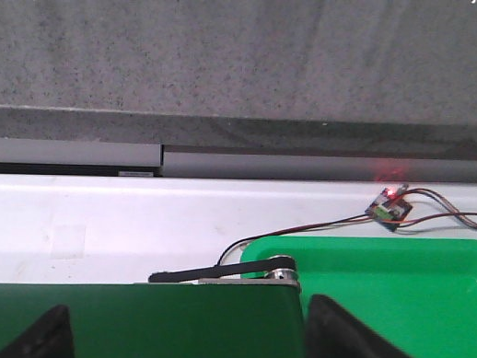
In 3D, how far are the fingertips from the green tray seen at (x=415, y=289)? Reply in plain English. From the end effector fingertips to the green tray seen at (x=415, y=289) it is 384mm.
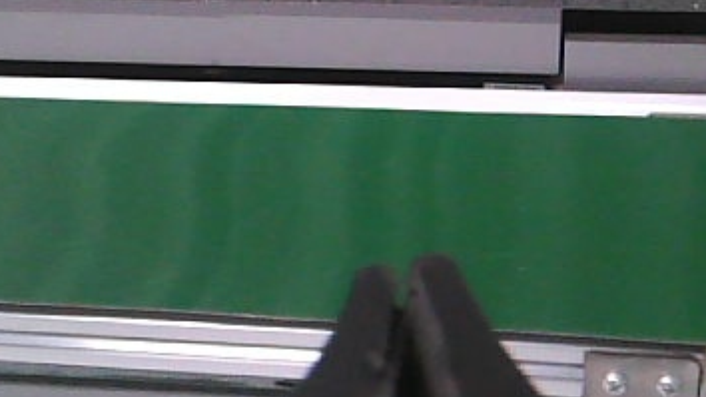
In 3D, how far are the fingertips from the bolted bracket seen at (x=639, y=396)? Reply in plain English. From the end effector fingertips to the bolted bracket seen at (x=639, y=396) it is 205mm.
